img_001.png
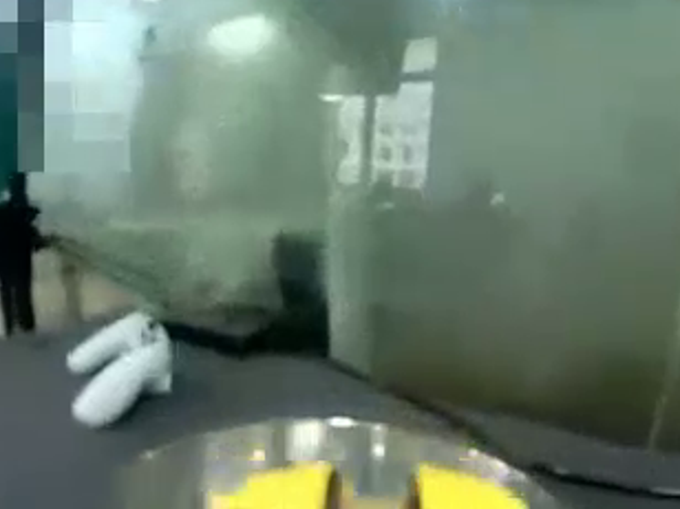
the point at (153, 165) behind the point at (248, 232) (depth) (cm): 19.8
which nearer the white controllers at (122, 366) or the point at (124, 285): white controllers at (122, 366)
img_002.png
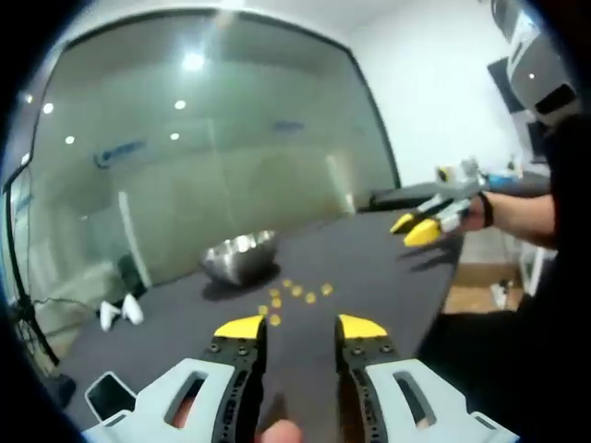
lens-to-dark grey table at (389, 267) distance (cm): 32.2
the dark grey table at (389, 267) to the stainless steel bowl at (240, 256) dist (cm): 27.4
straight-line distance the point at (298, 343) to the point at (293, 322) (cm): 4.7
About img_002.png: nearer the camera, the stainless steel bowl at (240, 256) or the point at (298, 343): point at (298, 343)
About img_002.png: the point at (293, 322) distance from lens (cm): 24.4
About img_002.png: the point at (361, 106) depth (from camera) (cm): 128.6
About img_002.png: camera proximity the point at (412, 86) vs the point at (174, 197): point at (174, 197)
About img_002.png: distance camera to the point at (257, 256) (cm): 37.2
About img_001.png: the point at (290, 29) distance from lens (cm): 60.1
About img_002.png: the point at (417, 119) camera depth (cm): 121.3
